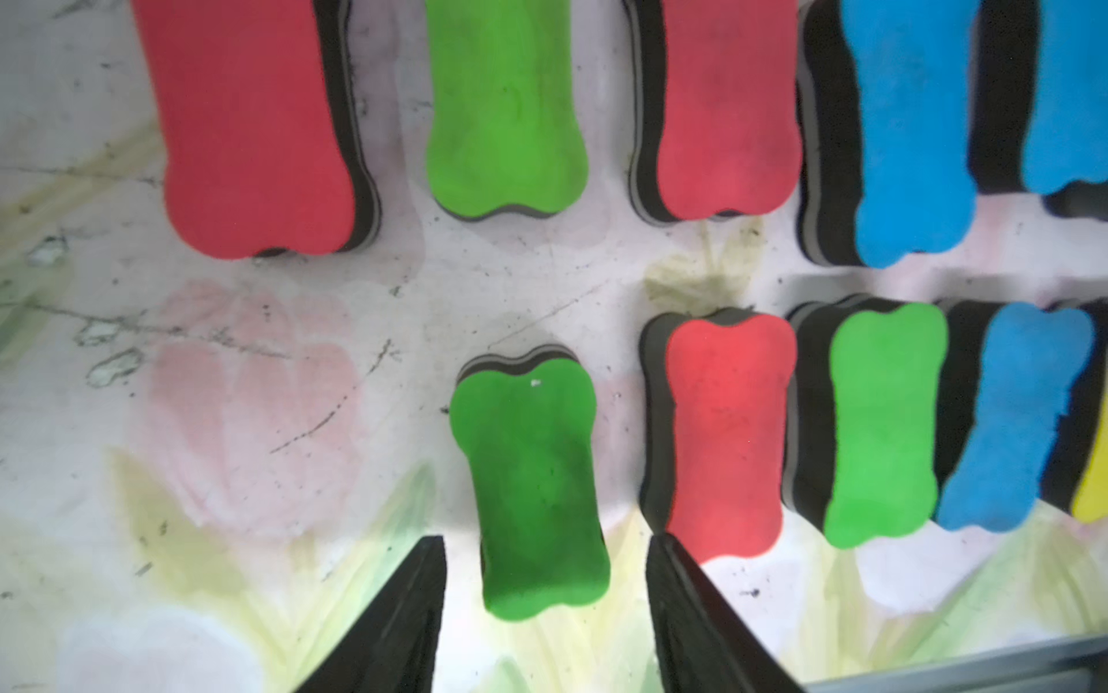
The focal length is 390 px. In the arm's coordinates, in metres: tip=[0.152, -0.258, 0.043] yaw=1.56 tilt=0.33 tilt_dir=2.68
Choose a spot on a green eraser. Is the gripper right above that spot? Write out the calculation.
Green eraser: at (534, 480)
Where the gripper would land: (539, 519)
Offset right in the image ≈ -0.001 m
Offset up in the image ≈ 0.012 m
Image right, in the arm's axes = (cos(yaw), sin(yaw)) = (cos(1.56), sin(1.56)) = (0.011, 1.000)
Image up, in the arm's axes = (-sin(yaw), cos(yaw)) = (-1.000, 0.011)
Move = offset right * image right + offset up * image up = -0.001 * (0.011, 1.000) + 0.012 * (-1.000, 0.011) = (-0.012, -0.001) m
Target = tip + move = (0.152, -0.258) + (-0.012, -0.001) = (0.140, -0.259) m
Distance to move = sqrt((-0.012)^2 + (-0.001)^2) = 0.012 m
Lined up (within 0.02 m)? 0.012 < 0.02, so yes
